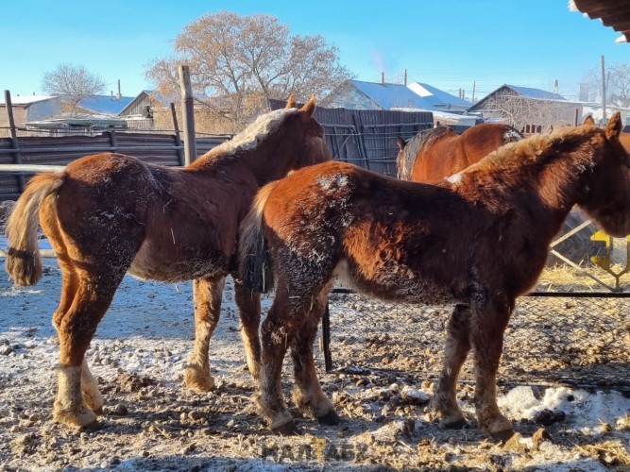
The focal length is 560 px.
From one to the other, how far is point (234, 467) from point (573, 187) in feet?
9.01

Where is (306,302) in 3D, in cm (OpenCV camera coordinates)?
(-5, 42, 352)

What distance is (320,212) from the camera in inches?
135

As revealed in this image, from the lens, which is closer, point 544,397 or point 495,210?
point 495,210

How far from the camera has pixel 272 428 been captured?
3.63 metres

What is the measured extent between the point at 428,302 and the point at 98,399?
237 cm

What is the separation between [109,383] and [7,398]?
709 mm

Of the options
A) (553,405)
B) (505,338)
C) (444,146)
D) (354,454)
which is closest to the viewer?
(354,454)

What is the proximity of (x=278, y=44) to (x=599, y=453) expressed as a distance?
37.0 m

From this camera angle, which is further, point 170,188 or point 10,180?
point 10,180

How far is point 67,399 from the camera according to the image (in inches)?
142

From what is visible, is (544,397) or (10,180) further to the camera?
(10,180)

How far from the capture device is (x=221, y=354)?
5164 mm

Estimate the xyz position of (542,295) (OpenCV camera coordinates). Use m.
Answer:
(1.88, 0.49, 4.59)

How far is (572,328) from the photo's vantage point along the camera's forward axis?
572 centimetres

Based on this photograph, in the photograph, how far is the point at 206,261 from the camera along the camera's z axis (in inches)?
159

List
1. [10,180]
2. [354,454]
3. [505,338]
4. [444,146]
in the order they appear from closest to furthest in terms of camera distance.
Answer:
1. [354,454]
2. [505,338]
3. [444,146]
4. [10,180]

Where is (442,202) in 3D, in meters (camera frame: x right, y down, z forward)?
(0.80, -0.21, 3.50)

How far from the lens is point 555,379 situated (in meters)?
4.34

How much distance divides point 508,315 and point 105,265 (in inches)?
101

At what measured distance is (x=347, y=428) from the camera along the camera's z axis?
375 centimetres

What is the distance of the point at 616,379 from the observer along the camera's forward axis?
4.34 m

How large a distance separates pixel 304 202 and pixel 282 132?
155 cm
